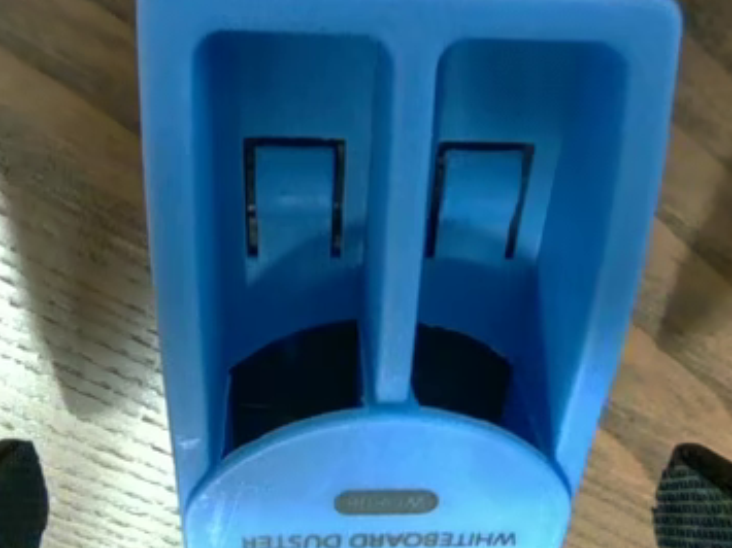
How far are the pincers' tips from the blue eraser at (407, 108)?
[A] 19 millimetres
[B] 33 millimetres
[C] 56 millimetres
C
